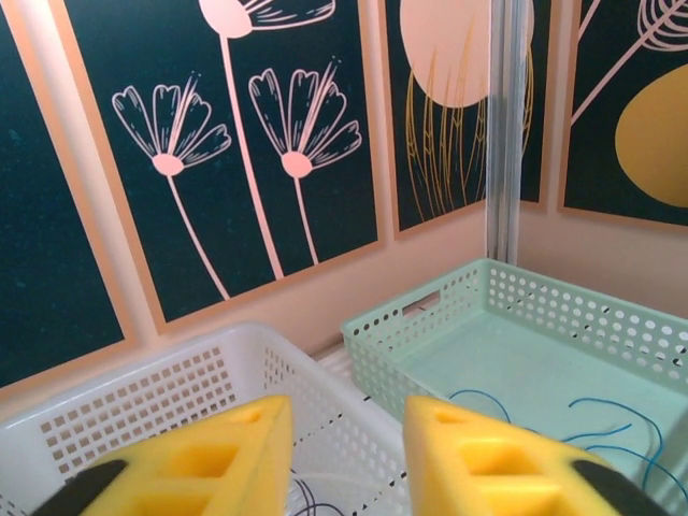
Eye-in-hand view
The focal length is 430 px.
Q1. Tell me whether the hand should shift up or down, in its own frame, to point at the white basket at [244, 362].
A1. down

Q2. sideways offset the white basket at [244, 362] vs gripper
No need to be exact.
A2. 11 cm to the left

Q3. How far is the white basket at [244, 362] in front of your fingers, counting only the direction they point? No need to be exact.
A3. approximately 29 cm

